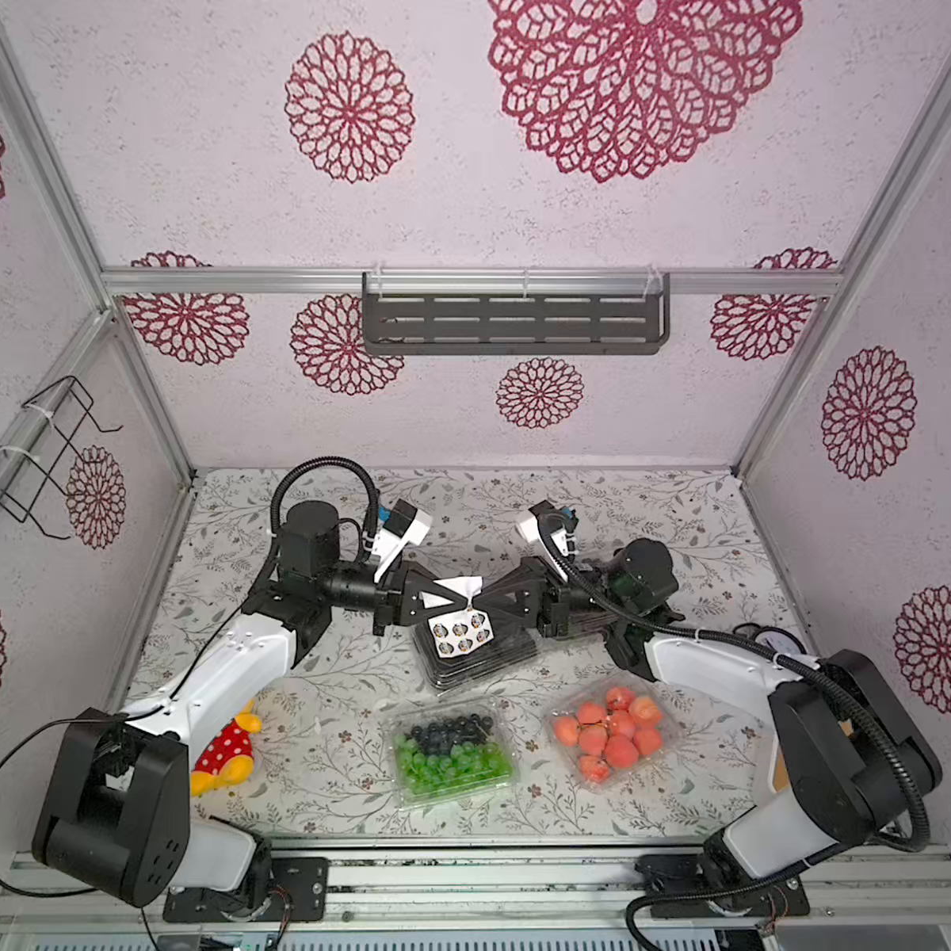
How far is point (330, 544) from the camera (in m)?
0.648
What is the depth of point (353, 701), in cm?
92.3
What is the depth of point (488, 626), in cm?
73.0
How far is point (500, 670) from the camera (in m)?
0.891
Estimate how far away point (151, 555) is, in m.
1.163
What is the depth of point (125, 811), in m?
0.423
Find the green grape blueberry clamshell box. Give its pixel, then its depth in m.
(446, 754), 0.824 m
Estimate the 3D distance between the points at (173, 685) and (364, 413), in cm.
76.7
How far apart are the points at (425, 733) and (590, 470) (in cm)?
66.9
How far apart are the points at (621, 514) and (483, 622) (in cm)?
55.6
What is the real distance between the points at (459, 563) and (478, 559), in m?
0.037
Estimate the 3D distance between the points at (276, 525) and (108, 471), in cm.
55.7
